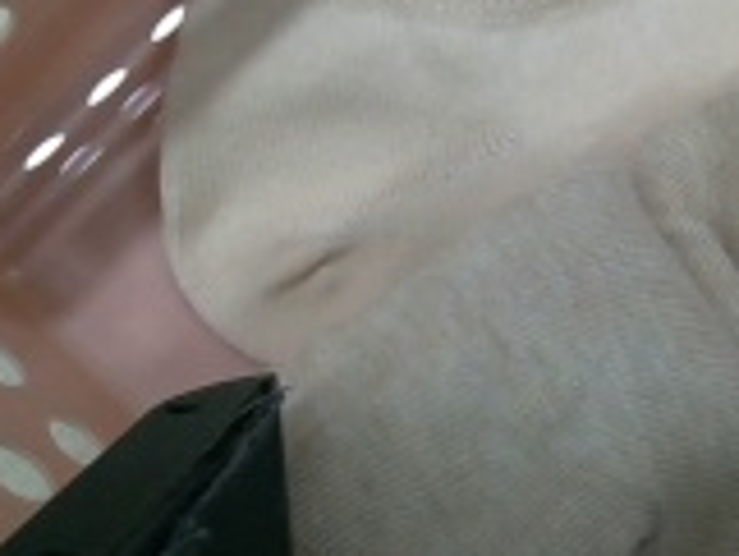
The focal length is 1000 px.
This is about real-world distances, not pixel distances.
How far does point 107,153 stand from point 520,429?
3.21 inches

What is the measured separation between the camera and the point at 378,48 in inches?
5.74

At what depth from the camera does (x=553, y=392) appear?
0.108 metres

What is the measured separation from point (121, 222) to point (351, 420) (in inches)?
2.88

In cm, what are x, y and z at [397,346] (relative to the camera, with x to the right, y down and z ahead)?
(0.3, 0.7, 9.7)

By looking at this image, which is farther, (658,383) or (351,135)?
(351,135)

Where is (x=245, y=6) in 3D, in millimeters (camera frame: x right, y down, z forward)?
(-16, -36, 146)

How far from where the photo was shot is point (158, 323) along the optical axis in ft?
0.517

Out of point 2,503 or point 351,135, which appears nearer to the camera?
point 2,503

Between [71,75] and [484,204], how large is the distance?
60 millimetres

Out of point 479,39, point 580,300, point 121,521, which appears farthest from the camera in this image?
point 479,39

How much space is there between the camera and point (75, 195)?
0.520 ft

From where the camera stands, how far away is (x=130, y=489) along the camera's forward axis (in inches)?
3.03

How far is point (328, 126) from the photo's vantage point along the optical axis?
5.84 inches

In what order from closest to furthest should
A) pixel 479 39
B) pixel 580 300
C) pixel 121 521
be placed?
pixel 121 521, pixel 580 300, pixel 479 39

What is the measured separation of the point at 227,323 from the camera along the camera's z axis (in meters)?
0.154

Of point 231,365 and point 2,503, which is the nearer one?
point 2,503

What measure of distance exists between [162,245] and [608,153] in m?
0.067

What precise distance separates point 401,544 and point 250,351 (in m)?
0.064

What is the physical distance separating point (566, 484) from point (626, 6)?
74mm

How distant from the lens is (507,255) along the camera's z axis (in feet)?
0.325

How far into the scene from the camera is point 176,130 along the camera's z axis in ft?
0.489

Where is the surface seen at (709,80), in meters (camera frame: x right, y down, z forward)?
(0.049, -0.029, 0.142)
